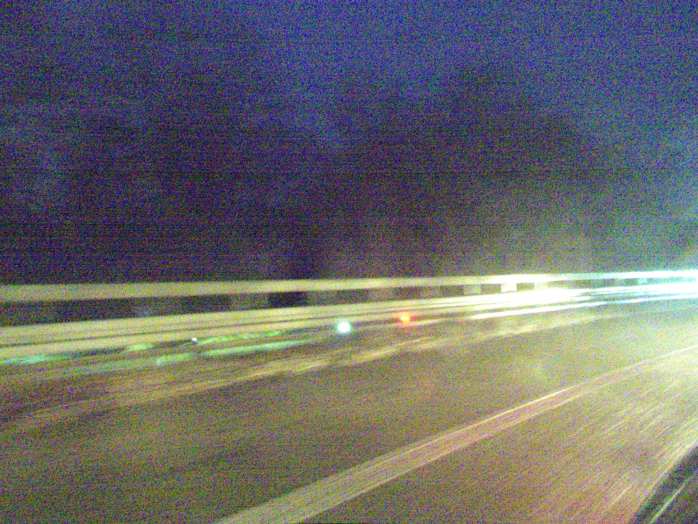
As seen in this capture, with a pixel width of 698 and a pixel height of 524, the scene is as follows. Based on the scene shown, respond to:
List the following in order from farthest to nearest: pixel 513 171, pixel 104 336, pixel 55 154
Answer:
pixel 104 336 > pixel 513 171 > pixel 55 154

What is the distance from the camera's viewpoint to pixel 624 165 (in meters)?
44.7

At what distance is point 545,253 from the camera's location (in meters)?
13.6

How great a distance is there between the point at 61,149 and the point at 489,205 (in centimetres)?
1405

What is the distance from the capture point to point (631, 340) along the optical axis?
799cm

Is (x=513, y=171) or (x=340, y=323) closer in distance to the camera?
(x=340, y=323)

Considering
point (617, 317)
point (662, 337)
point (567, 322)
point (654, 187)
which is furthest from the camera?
point (654, 187)

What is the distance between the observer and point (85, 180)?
1054 centimetres

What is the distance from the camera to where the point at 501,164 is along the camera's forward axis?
45.7 ft

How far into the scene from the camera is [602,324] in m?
9.90

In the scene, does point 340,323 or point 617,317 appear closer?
point 340,323

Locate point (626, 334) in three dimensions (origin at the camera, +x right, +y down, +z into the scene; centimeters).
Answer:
(538, 135, 863)

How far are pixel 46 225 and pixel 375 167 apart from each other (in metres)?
11.4

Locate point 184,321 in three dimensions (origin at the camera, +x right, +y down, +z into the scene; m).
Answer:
(-2.09, 0.73, 5.42)

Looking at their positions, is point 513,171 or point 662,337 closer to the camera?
point 662,337

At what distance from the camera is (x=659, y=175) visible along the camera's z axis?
136 ft

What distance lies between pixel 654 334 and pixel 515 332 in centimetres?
265

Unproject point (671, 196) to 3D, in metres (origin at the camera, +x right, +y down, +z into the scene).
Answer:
(29.47, -5.74, 40.55)

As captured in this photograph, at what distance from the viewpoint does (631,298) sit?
1335cm

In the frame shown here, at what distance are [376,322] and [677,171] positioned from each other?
150ft

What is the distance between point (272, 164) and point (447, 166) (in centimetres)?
700

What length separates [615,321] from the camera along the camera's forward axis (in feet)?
33.8

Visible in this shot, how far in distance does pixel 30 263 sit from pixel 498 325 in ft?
174
